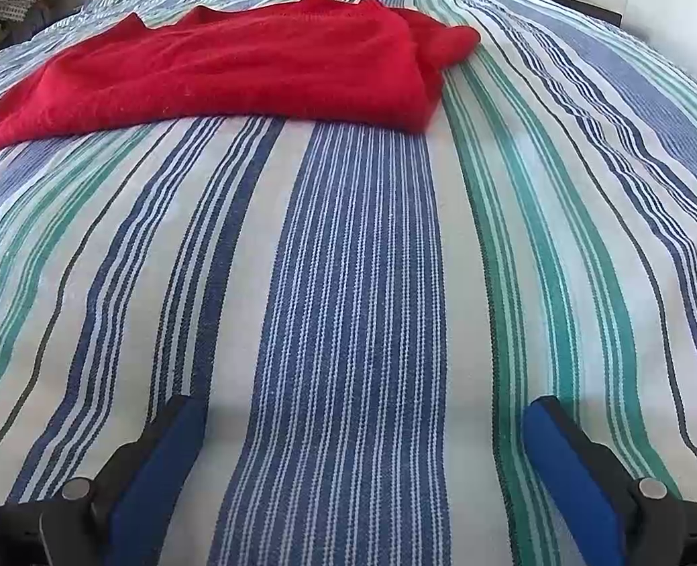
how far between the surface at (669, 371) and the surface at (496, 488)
Around 0.065 meters.

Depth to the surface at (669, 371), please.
Around 0.092 meters.

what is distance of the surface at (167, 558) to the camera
Around 0.070 meters.

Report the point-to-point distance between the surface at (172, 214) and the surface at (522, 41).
Around 0.318 meters.

